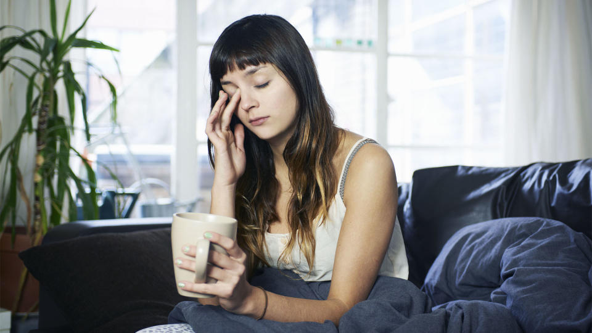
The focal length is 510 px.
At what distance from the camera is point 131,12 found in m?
4.62

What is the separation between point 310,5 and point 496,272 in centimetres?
266

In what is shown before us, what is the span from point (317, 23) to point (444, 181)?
2.07 metres

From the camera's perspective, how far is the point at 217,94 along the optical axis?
4.25 feet

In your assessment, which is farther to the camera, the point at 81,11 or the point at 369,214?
the point at 81,11

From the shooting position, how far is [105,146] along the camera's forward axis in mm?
4074

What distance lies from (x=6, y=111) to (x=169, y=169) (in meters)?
2.87

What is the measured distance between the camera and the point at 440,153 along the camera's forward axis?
12.5 ft

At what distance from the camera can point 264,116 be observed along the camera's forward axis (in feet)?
3.87

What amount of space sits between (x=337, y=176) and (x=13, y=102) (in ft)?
7.16

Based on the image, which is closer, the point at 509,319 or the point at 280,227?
the point at 509,319

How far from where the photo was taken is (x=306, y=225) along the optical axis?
1.23 m

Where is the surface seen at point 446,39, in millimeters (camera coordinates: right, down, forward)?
(1110, -941, 3779)

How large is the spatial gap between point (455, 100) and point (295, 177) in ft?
9.30

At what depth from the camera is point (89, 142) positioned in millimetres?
2197

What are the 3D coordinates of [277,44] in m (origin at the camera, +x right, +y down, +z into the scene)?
(-0.04, -0.27, 1.15)

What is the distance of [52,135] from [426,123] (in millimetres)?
2530

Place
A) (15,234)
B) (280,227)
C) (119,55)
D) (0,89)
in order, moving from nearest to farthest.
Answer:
(280,227), (15,234), (0,89), (119,55)

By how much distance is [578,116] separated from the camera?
353cm

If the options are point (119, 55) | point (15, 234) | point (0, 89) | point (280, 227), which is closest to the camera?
point (280, 227)

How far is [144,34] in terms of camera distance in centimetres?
450

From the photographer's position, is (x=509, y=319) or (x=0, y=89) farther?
(x=0, y=89)

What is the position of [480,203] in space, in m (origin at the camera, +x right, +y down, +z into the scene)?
(0.60, 0.12, 1.65)
